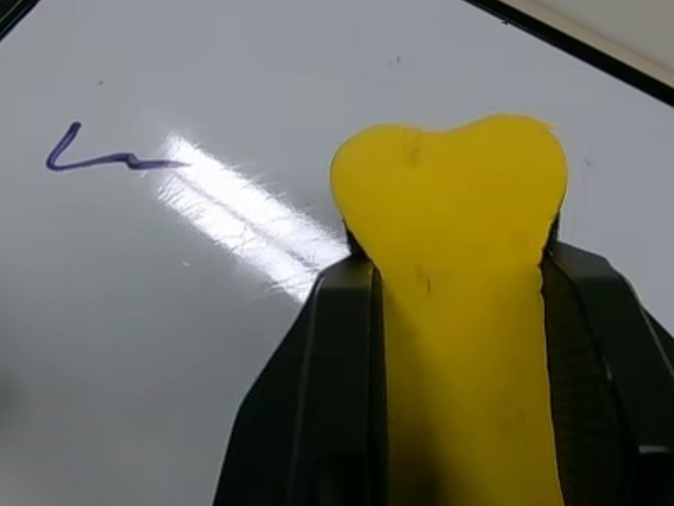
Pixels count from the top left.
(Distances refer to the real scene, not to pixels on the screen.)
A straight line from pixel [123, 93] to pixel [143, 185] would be 0.9 inches long.
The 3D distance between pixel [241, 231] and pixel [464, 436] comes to 2.7 inches.
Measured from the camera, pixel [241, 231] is 5.5 inches away.
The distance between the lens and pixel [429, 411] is 3.6 inches.
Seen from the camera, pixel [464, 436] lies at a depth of 3.5 inches.
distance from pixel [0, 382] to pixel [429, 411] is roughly 3.6 inches
